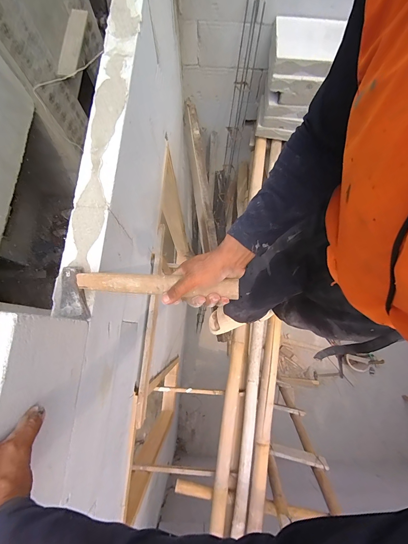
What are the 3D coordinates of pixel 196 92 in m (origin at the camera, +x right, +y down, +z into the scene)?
(-0.039, -0.986, 1.506)

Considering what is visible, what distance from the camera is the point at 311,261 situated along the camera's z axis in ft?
1.88

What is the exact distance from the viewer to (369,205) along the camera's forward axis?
255 mm

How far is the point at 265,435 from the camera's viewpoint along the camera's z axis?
4.111 ft

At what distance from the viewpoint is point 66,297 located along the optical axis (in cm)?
48.9

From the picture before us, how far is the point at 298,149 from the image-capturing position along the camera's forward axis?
389mm

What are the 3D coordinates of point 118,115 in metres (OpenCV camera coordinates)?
(-0.185, -0.337, 0.589)

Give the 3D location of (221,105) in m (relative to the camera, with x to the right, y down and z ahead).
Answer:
(0.103, -0.956, 1.571)

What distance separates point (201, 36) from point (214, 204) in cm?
119.3

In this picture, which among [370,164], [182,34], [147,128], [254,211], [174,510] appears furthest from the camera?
[174,510]

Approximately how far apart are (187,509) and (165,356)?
1.15 m

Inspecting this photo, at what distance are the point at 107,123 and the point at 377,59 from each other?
528 mm

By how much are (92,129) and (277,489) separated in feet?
5.09

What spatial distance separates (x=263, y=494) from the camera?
3.917ft

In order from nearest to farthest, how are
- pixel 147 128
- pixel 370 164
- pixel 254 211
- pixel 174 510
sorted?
pixel 370 164 < pixel 254 211 < pixel 147 128 < pixel 174 510

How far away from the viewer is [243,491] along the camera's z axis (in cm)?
120.1

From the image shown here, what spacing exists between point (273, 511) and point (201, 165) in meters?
1.66

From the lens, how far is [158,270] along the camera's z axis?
3.324ft

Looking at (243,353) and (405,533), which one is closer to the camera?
(405,533)

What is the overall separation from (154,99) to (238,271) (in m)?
1.26

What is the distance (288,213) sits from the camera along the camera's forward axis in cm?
41.7

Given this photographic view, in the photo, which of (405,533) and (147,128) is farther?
(147,128)

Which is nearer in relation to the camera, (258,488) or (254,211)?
(254,211)
